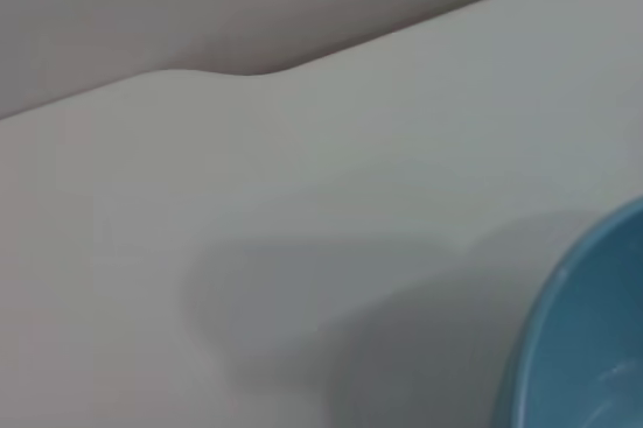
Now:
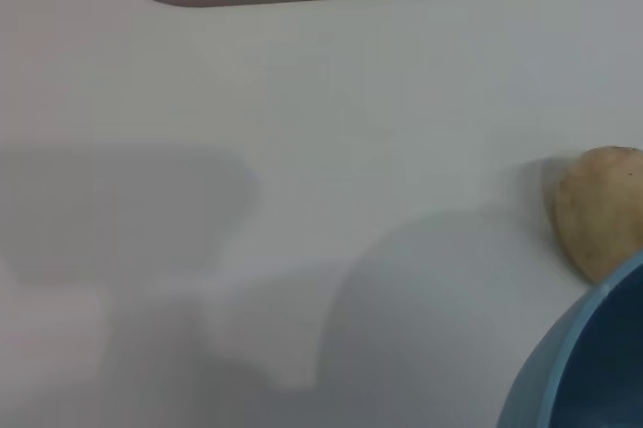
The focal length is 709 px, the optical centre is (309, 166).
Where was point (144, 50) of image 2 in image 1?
[245, 126]
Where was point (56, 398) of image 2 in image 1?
out of view
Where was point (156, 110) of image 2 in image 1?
[268, 181]
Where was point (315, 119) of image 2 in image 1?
[433, 152]
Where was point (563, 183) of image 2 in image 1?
out of view
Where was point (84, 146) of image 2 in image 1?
[205, 234]
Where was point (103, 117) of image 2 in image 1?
[218, 201]
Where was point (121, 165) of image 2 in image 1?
[244, 245]
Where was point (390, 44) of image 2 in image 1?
[498, 53]
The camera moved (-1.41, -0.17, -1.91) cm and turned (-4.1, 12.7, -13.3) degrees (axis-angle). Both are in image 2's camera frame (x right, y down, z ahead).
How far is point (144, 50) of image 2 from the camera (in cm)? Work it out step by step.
Same point in image 1: (245, 126)
Lens distortion: small
Corrected for the turn = (245, 126) rotated by (4.1, -12.7, 13.3) degrees = (99, 39)
Parallax in x = 99 − 144 = -45 px
Pixels from centre = 99 − 309 = -210 px
Depth = (focal length × move right − pixels from centre × move ahead) ÷ parallax = (709 × (-1.41) − (-210) × (-1.91)) ÷ (-45) = (-999.69 − 401.1) ÷ (-45) = -1400.79 ÷ (-45) = 31.1 cm
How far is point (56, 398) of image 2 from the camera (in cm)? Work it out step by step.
Same point in image 1: out of view, so can't triangulate
Depth ≈ 23.4 cm
